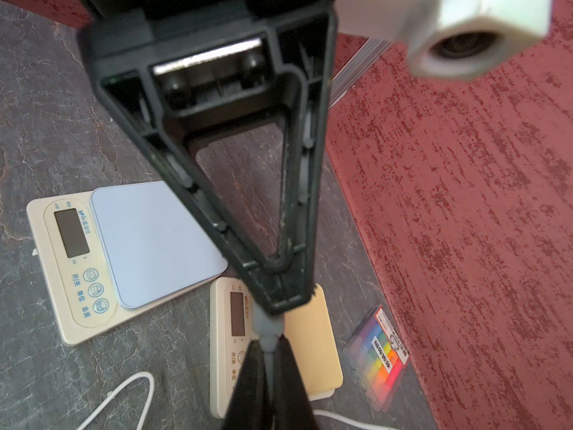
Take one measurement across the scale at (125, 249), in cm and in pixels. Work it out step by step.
Real span ≈ 12.9 cm
Opposite edges: (91, 191), (148, 310)
Span in the image = √((148 − 91)² + (310 − 191)²) = 132 px
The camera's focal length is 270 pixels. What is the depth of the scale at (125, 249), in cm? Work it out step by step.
Distance from the camera = focal length × real span ÷ span in the image = 270 × 12.9 ÷ 132 = 26.4 cm
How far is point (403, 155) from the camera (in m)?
0.56
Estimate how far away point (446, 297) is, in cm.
48.4
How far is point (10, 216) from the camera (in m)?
0.26
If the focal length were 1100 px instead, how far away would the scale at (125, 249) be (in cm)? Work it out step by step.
Distance from the camera = focal length × real span ÷ span in the image = 1100 × 12.9 ÷ 132 = 107.5 cm
